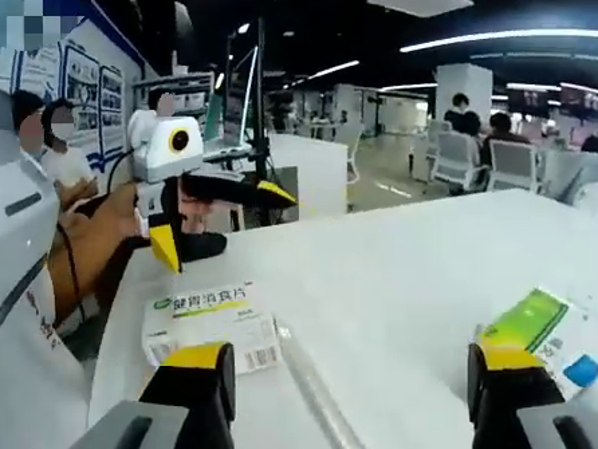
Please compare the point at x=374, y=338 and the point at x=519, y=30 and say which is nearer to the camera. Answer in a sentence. Of the point at x=374, y=338 and the point at x=519, y=30, the one in front from the camera's view is the point at x=374, y=338.
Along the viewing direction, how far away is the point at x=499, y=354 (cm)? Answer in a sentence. Relative to the camera, the point at x=499, y=354 sits at a depth of 7.6 cm.
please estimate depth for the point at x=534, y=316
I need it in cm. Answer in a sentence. By my estimate, the point at x=534, y=316 is 20.6 cm from the camera.
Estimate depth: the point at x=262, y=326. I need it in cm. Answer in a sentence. The camera sees the point at x=262, y=326 at a depth of 21.3 cm.
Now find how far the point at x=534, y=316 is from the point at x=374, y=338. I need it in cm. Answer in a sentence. The point at x=374, y=338 and the point at x=534, y=316 sit about 17.2 cm from each other.
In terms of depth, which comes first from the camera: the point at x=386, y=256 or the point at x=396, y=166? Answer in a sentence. Out of the point at x=386, y=256 and the point at x=396, y=166, closest to the camera is the point at x=386, y=256.
